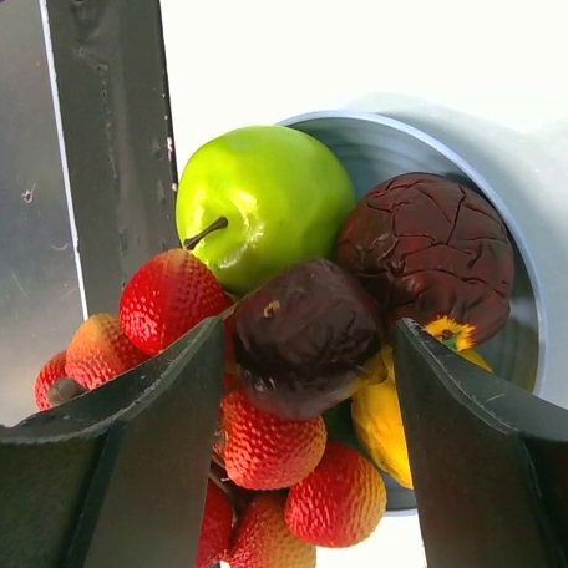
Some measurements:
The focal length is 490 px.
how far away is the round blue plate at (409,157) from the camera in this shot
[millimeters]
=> 211 mm
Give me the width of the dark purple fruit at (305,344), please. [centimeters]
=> 4.9 cm
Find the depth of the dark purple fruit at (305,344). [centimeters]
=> 14.6 cm
